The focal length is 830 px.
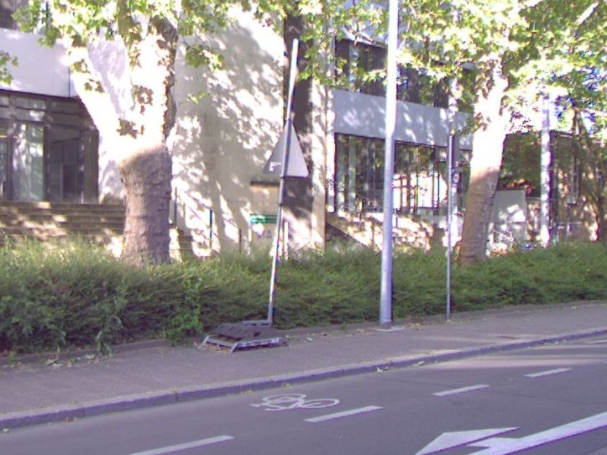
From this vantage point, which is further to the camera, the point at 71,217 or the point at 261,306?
the point at 71,217

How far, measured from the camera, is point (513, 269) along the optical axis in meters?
17.9

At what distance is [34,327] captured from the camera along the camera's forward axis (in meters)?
8.95

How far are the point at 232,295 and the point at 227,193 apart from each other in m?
11.2

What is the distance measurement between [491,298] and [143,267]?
8.47m

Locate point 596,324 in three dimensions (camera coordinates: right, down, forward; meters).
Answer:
(4.93, 1.62, 15.65)

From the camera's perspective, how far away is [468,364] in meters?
10.9

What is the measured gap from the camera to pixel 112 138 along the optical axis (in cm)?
1138

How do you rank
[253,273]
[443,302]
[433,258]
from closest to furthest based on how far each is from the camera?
[253,273]
[443,302]
[433,258]

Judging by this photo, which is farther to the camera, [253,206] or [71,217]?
[253,206]

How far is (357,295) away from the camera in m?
14.0

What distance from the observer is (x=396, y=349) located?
11.6 m

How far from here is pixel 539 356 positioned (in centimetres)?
1177

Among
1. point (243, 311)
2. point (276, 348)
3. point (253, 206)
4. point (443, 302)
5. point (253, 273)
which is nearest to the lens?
point (276, 348)

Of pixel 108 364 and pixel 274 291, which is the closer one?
pixel 108 364

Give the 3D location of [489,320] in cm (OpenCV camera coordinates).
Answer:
(311, 155, 1530)

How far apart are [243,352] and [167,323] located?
1.08 metres

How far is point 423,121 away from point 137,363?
1214 inches

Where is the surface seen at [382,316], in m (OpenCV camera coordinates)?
(1.24, 1.42, 14.18)

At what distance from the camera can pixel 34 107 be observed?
23809 millimetres

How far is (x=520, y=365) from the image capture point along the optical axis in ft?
35.7

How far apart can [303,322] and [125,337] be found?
136 inches

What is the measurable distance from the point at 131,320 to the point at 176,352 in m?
0.74
